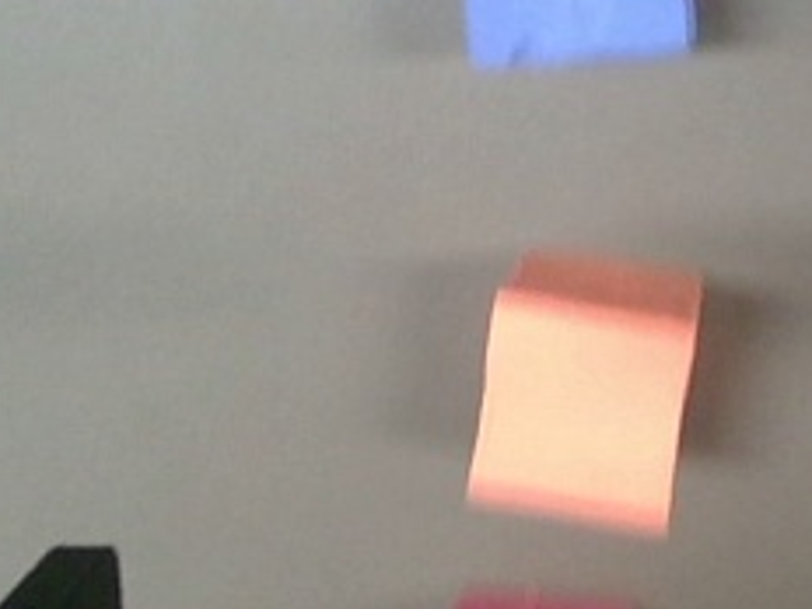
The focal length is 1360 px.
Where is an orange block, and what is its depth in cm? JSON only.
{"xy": [593, 337], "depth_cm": 38.4}
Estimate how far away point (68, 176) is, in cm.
45.7
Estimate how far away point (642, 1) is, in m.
0.373
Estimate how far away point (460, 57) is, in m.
0.437
